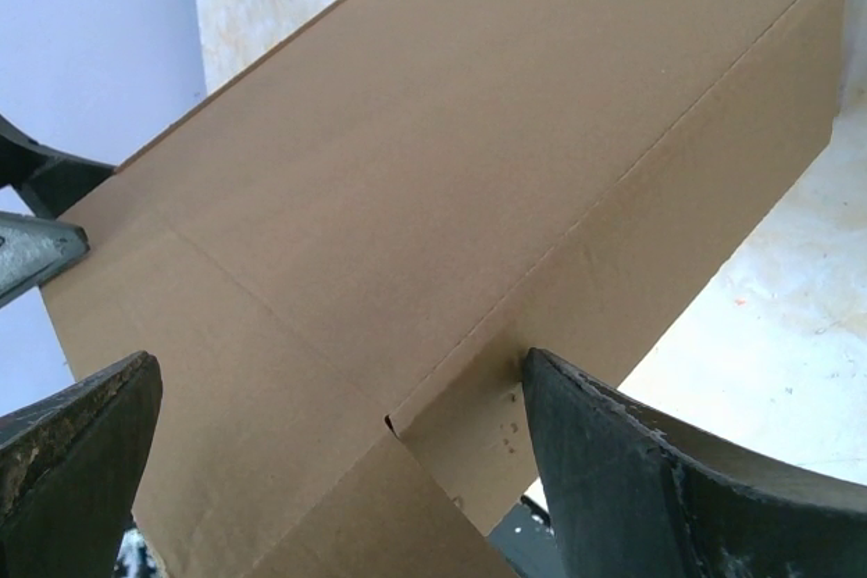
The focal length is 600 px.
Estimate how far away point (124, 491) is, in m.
0.123
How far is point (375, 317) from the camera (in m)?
0.154
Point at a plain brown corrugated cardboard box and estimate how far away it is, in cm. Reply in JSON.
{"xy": [471, 182], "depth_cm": 17.5}
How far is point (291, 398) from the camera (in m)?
0.146
